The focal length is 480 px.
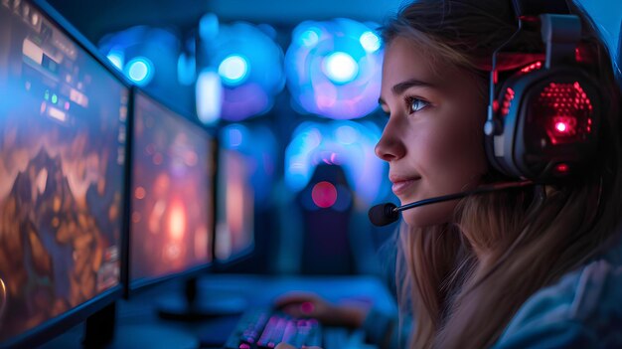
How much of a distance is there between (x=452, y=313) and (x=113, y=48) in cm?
217

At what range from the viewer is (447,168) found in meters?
0.70

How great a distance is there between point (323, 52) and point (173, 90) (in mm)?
746

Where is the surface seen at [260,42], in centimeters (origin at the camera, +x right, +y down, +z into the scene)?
(-25, -65, 237)

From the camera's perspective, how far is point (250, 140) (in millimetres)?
2299

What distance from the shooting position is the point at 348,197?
206 cm

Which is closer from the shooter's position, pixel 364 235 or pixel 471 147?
pixel 471 147

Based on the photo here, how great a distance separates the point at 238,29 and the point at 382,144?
184cm

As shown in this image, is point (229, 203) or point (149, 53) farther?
point (149, 53)

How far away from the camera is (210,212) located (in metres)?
1.32

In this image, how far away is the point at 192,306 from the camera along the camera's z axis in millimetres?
1191

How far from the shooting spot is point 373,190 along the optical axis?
2.21 m

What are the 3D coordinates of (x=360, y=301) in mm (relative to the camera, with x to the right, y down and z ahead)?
(135, 349, 1314)

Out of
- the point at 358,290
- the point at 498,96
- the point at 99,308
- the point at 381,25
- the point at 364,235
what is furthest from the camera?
the point at 364,235

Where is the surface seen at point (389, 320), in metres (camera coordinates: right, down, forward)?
(0.18, 0.33, 1.07)

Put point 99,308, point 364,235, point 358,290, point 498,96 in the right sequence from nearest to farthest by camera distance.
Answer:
point 498,96
point 99,308
point 358,290
point 364,235

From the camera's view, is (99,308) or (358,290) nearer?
(99,308)

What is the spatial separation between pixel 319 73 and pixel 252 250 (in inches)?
38.7

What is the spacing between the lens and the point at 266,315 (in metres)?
1.02

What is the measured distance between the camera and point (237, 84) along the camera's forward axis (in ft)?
7.73

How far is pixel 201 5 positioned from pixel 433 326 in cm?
195

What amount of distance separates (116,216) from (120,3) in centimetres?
142

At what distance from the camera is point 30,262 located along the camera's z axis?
0.53 metres
